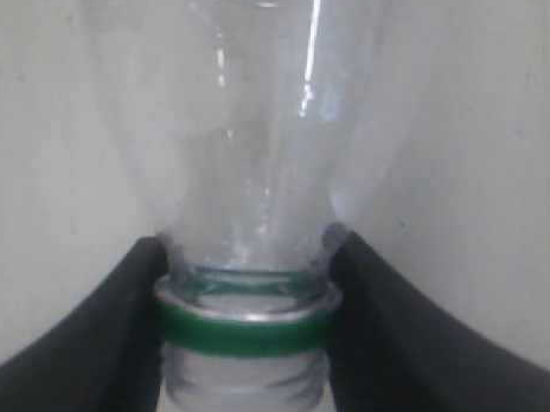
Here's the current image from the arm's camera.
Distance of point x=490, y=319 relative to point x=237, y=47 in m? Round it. about 0.08 m
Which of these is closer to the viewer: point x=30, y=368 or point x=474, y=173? point x=30, y=368
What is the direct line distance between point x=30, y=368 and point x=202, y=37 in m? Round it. about 0.09 m
